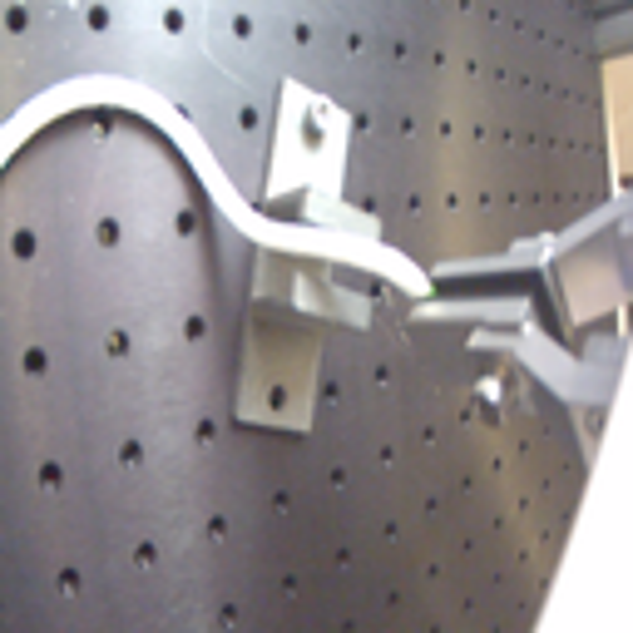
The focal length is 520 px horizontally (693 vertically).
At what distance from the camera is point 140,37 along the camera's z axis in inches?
5.61

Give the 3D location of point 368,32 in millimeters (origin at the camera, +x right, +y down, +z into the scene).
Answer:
(19, -86, 195)

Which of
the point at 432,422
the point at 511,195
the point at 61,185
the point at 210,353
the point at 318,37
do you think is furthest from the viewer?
the point at 511,195

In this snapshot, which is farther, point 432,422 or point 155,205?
point 432,422

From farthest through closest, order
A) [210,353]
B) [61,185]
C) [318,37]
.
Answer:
1. [318,37]
2. [210,353]
3. [61,185]

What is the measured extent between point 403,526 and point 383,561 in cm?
1.4

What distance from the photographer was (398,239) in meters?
0.20

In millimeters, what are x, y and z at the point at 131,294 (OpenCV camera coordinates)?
(-55, -6, 144)

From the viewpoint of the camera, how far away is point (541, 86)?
0.893 feet

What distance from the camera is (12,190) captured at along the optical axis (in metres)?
0.12

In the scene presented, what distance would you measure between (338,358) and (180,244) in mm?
66

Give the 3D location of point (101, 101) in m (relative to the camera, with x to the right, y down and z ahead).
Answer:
(-0.061, -0.046, 0.132)

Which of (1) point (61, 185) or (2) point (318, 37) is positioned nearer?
(1) point (61, 185)

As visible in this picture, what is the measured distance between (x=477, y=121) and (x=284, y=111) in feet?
0.36

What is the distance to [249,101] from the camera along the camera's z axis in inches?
6.49

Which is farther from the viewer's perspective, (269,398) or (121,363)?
(269,398)

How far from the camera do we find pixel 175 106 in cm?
15.3

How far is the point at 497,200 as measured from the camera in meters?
0.24

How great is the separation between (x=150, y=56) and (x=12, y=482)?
4.00 inches

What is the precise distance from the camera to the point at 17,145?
11.9cm

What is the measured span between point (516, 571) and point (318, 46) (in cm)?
22.7

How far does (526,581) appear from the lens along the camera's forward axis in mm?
271

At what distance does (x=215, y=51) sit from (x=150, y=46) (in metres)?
0.02
